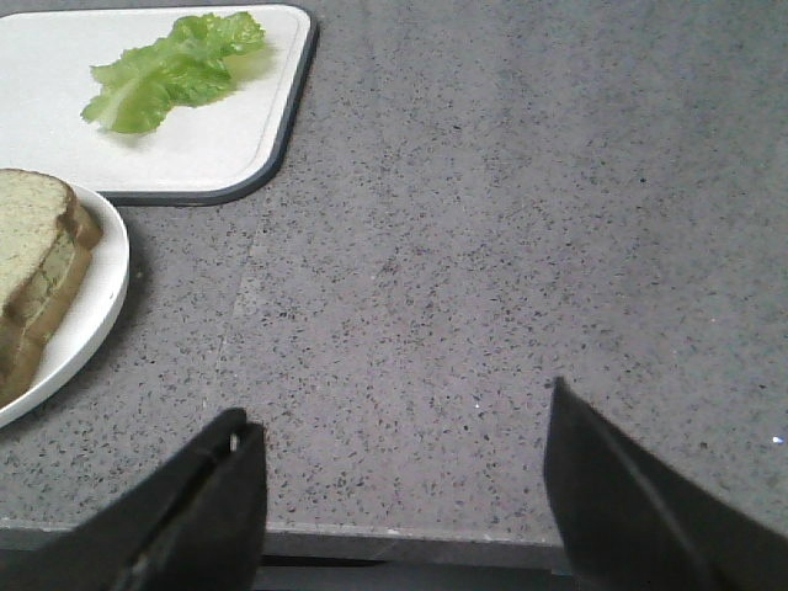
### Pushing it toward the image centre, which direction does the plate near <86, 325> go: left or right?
Right

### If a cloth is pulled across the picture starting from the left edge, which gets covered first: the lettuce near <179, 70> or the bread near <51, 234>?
The bread

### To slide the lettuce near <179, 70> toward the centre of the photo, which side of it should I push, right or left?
Left

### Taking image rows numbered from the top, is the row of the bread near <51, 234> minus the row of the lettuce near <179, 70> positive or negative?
Positive

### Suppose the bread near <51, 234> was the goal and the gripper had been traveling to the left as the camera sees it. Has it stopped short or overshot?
Stopped short

